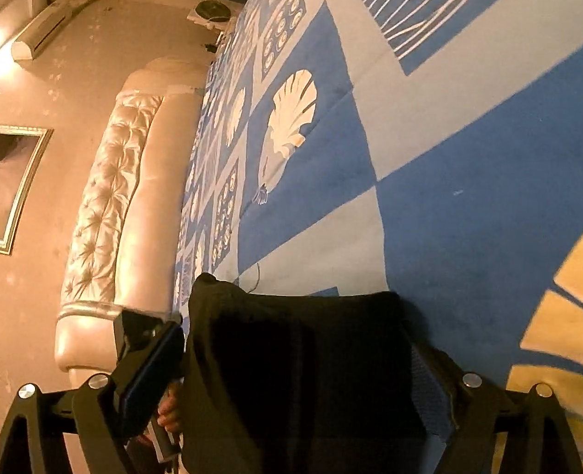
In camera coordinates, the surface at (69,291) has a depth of 97.8 centimetres.
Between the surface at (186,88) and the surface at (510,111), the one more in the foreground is the surface at (510,111).
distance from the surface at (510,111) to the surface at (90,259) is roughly 138.3 centimetres
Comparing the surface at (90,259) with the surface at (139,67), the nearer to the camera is the surface at (90,259).
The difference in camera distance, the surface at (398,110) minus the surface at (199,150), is -94.5 centimetres.
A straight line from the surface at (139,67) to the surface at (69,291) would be 166.8 centimetres long.
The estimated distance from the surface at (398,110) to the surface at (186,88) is 164.7 centimetres.
